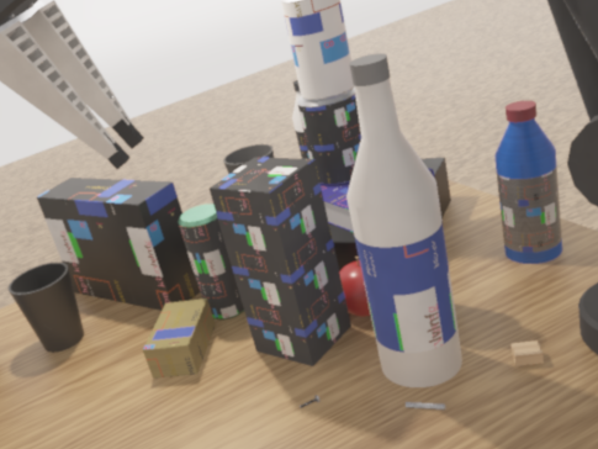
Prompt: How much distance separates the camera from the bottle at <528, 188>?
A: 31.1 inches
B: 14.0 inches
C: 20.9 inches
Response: A

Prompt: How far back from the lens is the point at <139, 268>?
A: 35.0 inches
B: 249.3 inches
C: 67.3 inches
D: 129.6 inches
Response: A

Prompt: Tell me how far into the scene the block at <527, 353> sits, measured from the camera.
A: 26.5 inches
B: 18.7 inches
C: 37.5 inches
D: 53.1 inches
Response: A

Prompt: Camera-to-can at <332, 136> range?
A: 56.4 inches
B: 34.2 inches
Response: B

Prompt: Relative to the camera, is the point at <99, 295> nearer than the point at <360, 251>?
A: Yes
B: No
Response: B

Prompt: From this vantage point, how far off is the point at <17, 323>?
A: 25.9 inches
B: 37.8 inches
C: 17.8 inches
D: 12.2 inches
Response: B

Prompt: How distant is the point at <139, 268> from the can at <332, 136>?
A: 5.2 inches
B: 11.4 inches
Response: B

